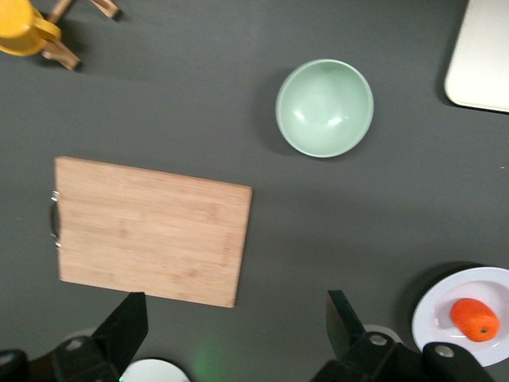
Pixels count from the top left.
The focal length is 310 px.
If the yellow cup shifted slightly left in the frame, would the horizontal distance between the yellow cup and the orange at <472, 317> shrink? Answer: no
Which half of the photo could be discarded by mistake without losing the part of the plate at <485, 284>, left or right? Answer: left
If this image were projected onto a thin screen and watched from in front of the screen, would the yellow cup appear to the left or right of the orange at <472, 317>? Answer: left
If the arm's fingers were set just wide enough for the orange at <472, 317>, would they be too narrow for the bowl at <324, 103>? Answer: yes
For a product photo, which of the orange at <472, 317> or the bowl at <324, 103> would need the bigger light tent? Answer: the bowl
